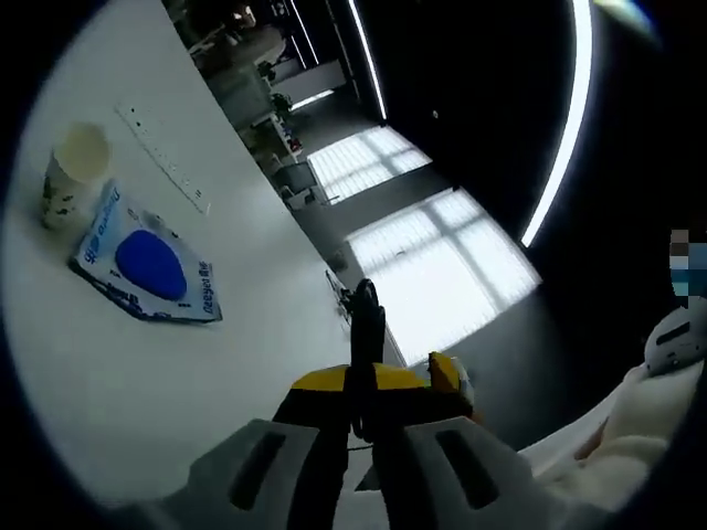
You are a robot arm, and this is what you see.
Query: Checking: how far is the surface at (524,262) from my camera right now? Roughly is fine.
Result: 90 inches.
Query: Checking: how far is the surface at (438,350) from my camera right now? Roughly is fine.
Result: 81 inches.
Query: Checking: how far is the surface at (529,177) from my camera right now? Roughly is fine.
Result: 78 inches.
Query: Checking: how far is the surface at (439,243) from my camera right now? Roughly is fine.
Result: 104 inches.
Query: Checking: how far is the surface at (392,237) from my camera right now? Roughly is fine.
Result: 111 inches.
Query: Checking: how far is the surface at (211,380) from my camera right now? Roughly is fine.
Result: 8 inches.
